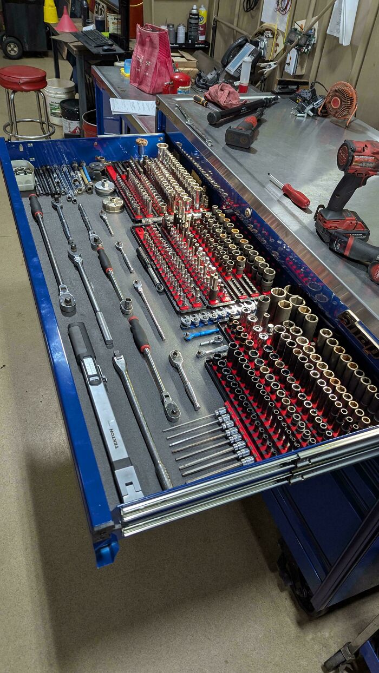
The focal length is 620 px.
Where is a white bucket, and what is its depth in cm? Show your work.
Location: (56, 98)
Edge pixels: (52, 123), (61, 79)
Apparent size = √((61 − 52)² + (123 − 79)²) = 45 px
Actual size ≈ 29.2 cm
Depth = focal length × actual size / apparent size = 620 × 29.2 / 45 = 402.3 cm
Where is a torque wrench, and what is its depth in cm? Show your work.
Location: (104, 414)
Edge pixels: (73, 322), (132, 500)
Apparent size = √((132 − 73)² + (500 − 322)²) = 188 px
Actual size ≈ 43.2 cm
Depth = focal length × actual size / apparent size = 620 × 43.2 / 188 = 142.5 cm
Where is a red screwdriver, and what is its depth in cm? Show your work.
Location: (291, 192)
Edge pixels: (267, 173), (307, 206)
Apparent size = √((307 − 267)² + (206 − 173)²) = 52 px
Actual size ≈ 14.7 cm
Depth = focal length × actual size / apparent size = 620 × 14.7 / 52 = 175.3 cm
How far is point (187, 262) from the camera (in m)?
1.838
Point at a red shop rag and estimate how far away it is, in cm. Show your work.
Location: (223, 96)
Edge pixels: (205, 91), (244, 101)
Apparent size = √((244 − 205)² + (101 − 91)²) = 40 px
Actual size ≈ 14.8 cm
Depth = focal length × actual size / apparent size = 620 × 14.8 / 40 = 229.4 cm
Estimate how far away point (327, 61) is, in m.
2.525
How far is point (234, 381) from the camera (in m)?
1.543
